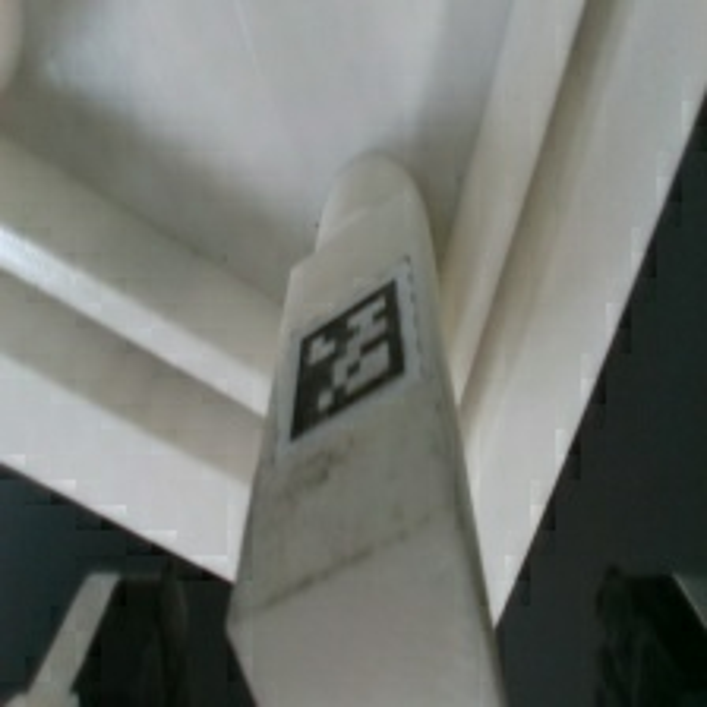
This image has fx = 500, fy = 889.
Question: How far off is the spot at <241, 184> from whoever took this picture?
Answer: I'd say 5.5 inches.

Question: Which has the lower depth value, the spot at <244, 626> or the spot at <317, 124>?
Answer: Closer: the spot at <244, 626>

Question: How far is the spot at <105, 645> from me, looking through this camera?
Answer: It's roughly 2.8 inches from the lens.

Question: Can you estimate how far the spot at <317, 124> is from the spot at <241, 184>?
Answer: Roughly 0.9 inches.

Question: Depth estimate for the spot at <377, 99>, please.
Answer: I'd estimate 5.2 inches.

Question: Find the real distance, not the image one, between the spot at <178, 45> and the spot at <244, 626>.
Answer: Approximately 3.9 inches.

